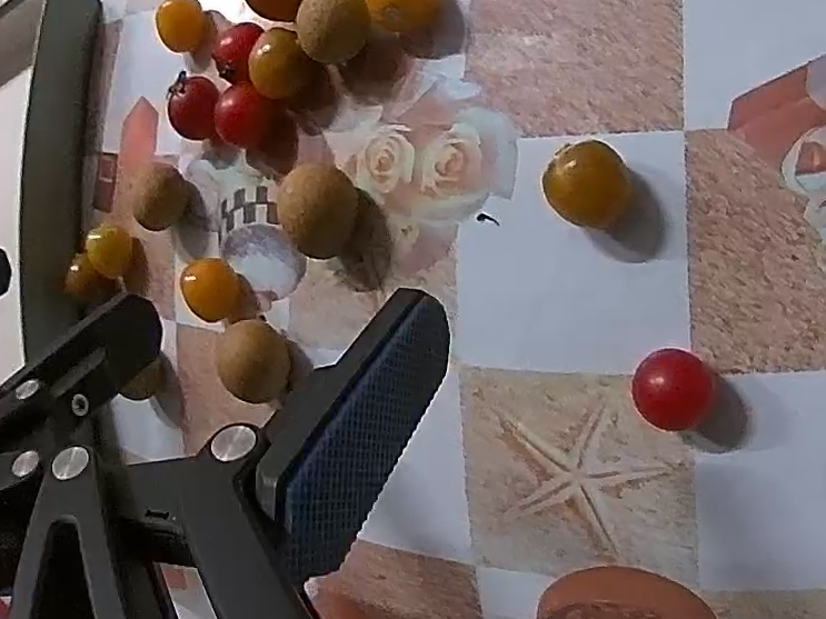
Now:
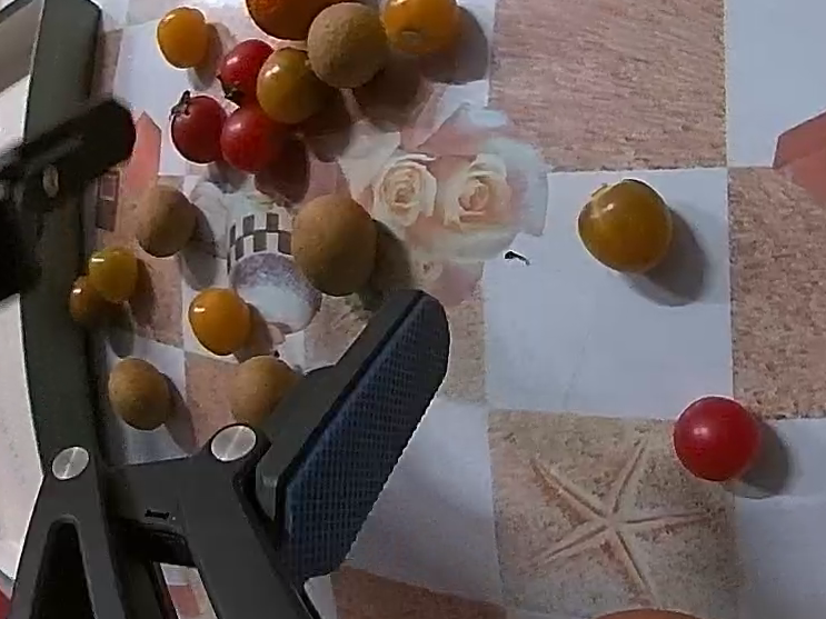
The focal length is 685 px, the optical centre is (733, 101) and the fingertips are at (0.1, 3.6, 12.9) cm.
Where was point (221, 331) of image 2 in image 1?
[210, 298]
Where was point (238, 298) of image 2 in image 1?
[227, 267]
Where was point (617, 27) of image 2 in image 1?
[582, 2]
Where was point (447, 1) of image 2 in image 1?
out of view
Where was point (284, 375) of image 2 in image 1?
[269, 337]
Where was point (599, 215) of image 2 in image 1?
[562, 172]
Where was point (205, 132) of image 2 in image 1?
[199, 110]
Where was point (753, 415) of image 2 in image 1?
[708, 367]
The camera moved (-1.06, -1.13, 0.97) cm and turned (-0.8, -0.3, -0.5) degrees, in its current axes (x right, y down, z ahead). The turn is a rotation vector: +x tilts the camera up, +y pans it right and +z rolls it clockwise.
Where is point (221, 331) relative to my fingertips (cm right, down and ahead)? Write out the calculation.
Same point in image 1: (210, 298)
Lens distortion: too large to triangulate
Depth ≈ 15.7 cm
Right of the camera ≈ -15.6 cm
Down from the camera ≈ 7.0 cm
From the fingertips = (right, down, depth) - fingertips = (-15.6, 7.0, 15.7) - (0.1, 3.6, 12.9) = (-15.7, 3.4, 2.8) cm
Between the fingers? no
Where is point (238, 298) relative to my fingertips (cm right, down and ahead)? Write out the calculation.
Same point in image 1: (227, 267)
Lens distortion: too large to triangulate
Depth ≈ 16.7 cm
Right of the camera ≈ -15.5 cm
Down from the camera ≈ 6.2 cm
From the fingertips = (right, down, depth) - fingertips = (-15.5, 6.2, 16.7) - (0.1, 3.6, 12.9) = (-15.6, 2.6, 3.8) cm
Between the fingers? no
